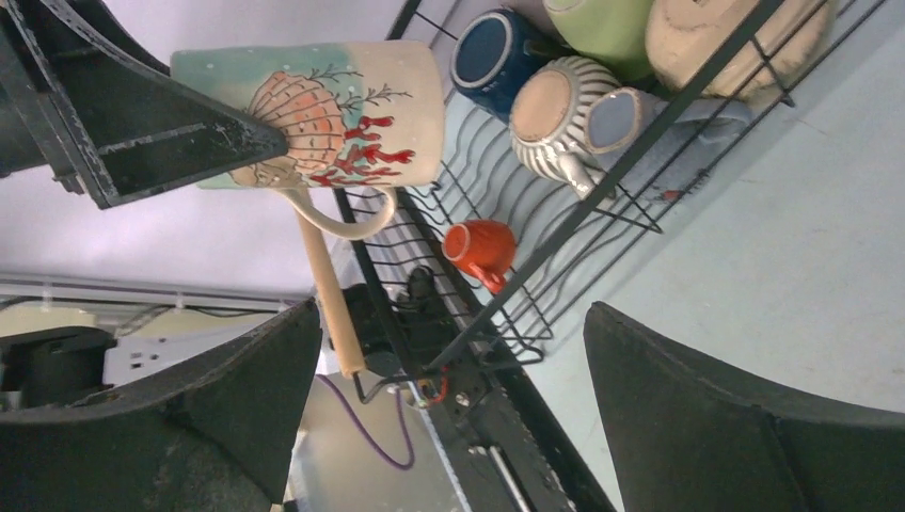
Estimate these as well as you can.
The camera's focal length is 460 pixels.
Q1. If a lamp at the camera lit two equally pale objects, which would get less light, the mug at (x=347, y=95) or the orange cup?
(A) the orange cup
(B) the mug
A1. (A) the orange cup

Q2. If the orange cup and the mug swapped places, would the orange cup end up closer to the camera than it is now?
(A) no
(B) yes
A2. (B) yes

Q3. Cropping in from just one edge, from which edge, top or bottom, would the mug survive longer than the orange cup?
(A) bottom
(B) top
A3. (A) bottom

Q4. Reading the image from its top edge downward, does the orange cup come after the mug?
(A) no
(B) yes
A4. (B) yes

